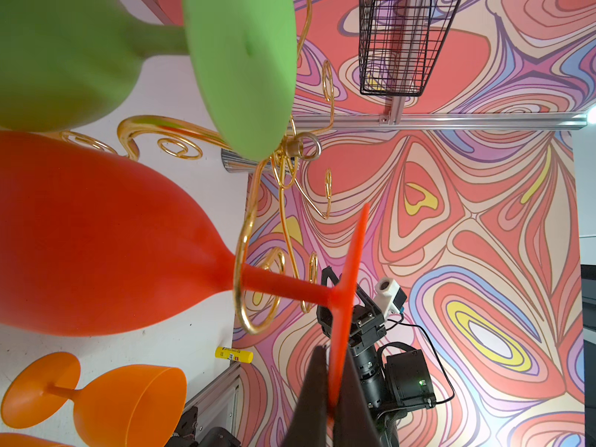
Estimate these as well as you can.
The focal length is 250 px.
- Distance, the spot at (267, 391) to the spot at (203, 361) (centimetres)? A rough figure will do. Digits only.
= 26
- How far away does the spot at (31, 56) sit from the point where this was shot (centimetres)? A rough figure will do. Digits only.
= 10
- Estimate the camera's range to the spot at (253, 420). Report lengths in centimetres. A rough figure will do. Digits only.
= 79
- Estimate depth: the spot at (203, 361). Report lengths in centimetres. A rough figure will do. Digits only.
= 64
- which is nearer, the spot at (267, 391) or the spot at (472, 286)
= spot at (472, 286)
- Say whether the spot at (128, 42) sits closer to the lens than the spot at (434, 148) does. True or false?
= True
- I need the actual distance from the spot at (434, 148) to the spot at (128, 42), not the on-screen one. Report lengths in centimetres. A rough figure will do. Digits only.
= 79
